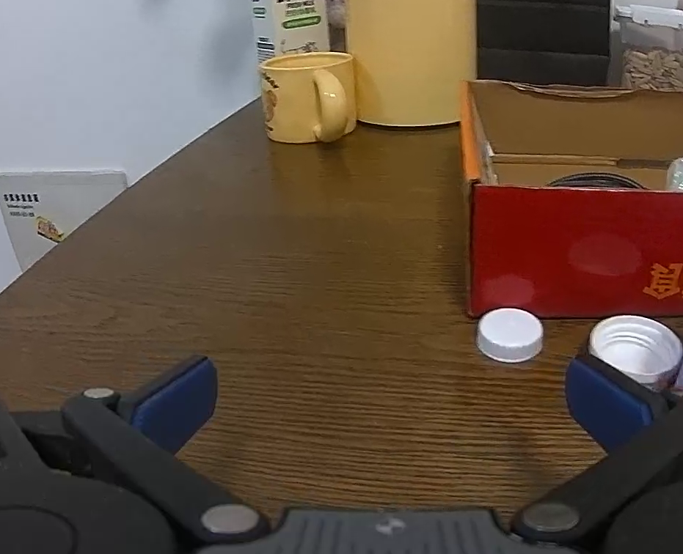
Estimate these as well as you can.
red cardboard box pixel	(653,248)
depth of the yellow mug	49.8 centimetres
